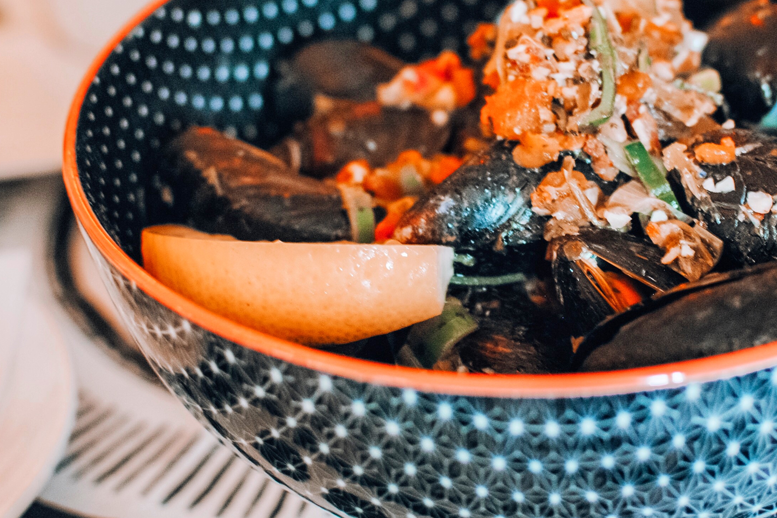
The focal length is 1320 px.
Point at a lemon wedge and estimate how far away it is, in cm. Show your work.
Location: (301, 281)
Endpoints: (142, 261), (444, 297)
Apparent size = √((444 − 142)² + (297 − 261)²) = 304 px
Actual size ≈ 5.9 cm
Depth = focal length × actual size ÷ apparent size = 1320 × 5.9 ÷ 304 = 25.6 cm
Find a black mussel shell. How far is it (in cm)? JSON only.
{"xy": [729, 312], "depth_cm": 22.8}
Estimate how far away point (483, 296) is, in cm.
27.5
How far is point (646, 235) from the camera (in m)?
0.274
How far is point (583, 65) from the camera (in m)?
0.283
